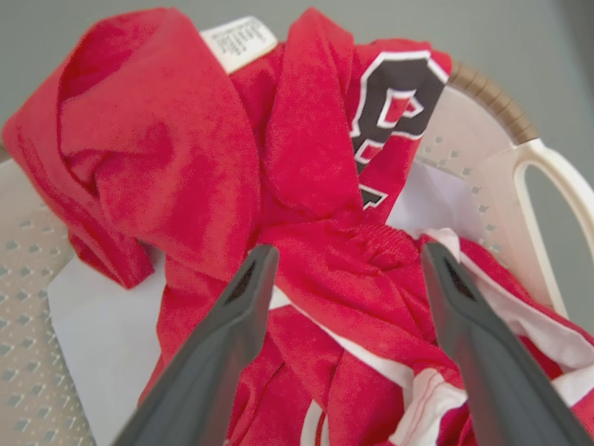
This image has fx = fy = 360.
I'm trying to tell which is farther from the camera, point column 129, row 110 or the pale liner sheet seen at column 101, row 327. The farther one is the pale liner sheet seen at column 101, row 327.
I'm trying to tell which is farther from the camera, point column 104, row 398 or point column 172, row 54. The farther one is point column 104, row 398.
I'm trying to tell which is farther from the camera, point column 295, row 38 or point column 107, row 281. The farther one is point column 107, row 281.
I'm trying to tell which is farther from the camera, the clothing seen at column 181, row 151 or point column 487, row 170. The farther one is point column 487, row 170.
